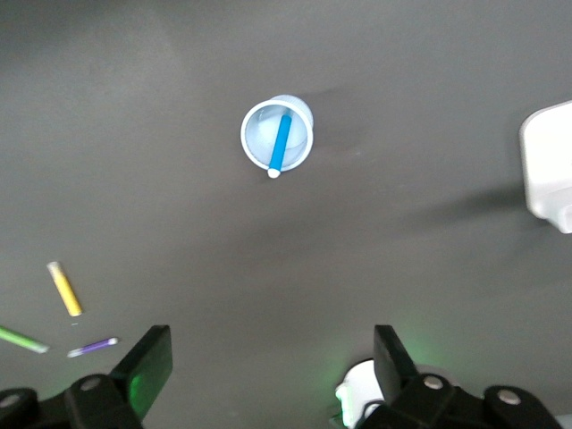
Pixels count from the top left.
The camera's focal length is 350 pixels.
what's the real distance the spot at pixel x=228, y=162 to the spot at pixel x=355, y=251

266 mm

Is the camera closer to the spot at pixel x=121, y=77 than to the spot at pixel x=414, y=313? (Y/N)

Y

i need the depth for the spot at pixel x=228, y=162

564 mm

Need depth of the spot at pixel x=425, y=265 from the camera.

606 mm

